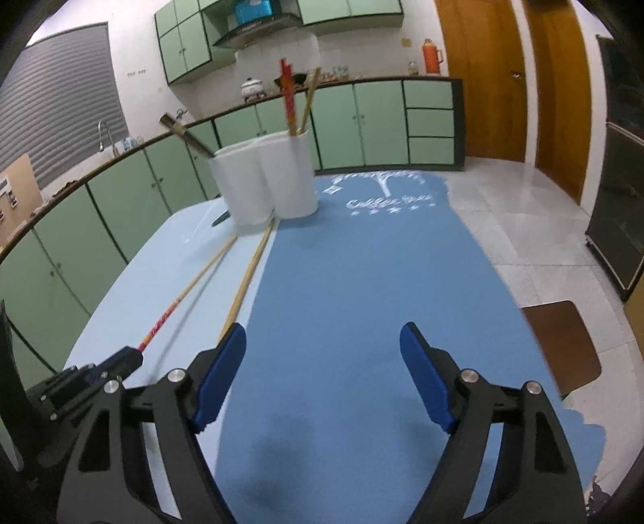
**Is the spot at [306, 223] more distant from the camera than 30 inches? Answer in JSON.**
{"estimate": false}

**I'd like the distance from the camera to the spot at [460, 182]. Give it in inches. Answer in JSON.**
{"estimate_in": 60.9}

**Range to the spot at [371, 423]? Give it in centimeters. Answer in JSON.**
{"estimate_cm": 13.4}

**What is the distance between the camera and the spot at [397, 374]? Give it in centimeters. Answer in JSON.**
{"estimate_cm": 15.9}

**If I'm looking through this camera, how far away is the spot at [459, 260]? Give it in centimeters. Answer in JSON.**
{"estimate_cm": 23.4}

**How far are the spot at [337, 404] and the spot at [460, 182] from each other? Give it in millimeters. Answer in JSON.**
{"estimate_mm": 1856}

